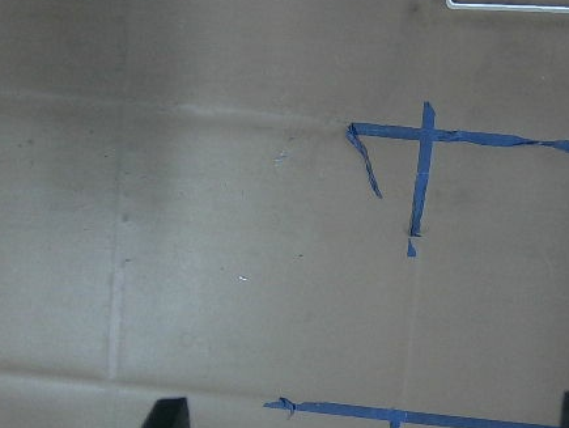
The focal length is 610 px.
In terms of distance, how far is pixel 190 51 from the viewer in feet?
1.635

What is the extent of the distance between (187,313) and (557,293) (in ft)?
1.019

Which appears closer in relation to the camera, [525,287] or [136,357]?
[525,287]

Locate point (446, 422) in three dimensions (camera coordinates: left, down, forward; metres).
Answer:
(-0.138, 0.177, 0.517)

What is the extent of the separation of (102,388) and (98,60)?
280mm

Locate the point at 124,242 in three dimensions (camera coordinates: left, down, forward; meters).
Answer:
(0.134, 0.024, 0.527)

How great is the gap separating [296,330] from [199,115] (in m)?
0.197

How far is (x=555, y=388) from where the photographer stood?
1.649ft

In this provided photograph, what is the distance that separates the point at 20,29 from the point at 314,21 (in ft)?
0.798

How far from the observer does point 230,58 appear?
0.496 meters

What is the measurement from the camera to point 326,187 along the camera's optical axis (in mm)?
501

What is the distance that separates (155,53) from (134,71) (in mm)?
23

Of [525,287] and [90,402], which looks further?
[90,402]

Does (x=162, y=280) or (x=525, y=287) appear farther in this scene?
(x=162, y=280)

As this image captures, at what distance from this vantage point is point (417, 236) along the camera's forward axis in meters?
0.498

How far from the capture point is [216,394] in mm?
536

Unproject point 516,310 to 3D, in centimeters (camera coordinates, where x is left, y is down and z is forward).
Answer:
(-19.2, 8.1, 49.7)

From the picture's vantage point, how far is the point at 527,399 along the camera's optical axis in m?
0.507

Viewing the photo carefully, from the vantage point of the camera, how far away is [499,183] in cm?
48.5

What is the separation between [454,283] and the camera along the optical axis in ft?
1.640

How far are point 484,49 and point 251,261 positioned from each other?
10.13 inches
